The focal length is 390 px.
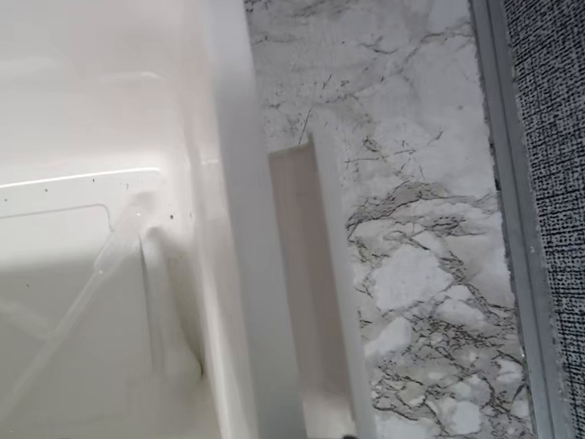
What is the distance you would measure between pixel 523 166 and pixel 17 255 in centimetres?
42.4

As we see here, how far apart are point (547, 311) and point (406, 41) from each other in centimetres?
24.3

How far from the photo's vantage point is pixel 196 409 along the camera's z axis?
251 millimetres

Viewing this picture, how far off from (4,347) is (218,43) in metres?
0.24

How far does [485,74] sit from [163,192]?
27.3cm

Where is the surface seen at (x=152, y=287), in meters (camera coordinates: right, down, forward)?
(-0.099, 0.044, 0.254)

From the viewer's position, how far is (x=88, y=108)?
0.19 meters

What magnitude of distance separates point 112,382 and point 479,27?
37.4cm

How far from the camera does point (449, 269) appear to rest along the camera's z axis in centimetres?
31.4

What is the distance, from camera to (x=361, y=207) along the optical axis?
0.30 m

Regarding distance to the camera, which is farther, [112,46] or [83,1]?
[112,46]

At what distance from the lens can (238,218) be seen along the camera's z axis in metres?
0.10

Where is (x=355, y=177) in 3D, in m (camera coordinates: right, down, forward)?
(0.042, -0.028, 0.305)

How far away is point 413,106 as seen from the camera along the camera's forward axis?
1.065ft

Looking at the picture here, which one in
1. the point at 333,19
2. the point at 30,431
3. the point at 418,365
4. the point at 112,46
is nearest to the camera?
the point at 112,46

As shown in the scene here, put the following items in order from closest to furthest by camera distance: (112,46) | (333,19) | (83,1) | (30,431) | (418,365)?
(83,1)
(112,46)
(30,431)
(418,365)
(333,19)

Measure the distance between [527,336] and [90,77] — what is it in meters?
0.33

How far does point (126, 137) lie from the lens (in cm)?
23.0

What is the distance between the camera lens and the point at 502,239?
327 millimetres

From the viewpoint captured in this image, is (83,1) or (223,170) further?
(83,1)

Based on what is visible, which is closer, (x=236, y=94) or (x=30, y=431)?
(x=236, y=94)

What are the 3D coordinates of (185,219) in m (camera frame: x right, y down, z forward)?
(-0.078, -0.001, 0.267)

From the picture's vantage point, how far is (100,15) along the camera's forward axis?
13.5 centimetres
